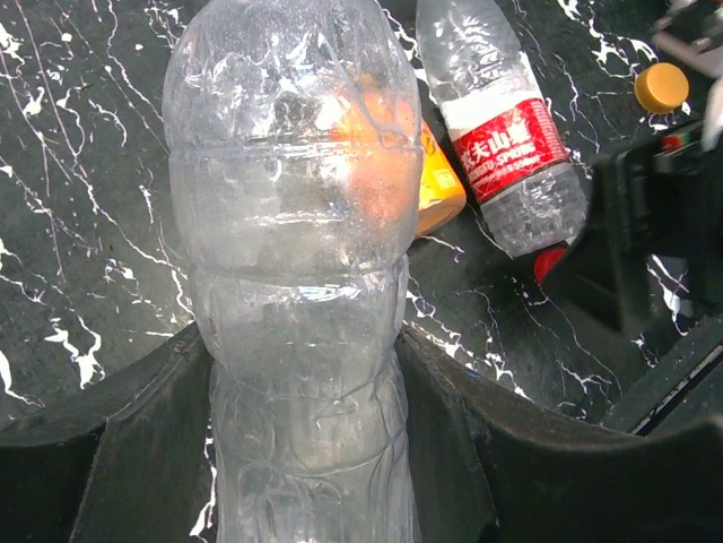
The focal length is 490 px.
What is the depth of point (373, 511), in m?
0.123
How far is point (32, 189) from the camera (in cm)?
31.8
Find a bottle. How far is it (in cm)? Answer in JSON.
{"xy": [522, 174], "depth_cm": 31.3}
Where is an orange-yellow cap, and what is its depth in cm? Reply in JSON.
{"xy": [661, 85], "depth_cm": 39.1}
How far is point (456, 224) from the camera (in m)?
0.358
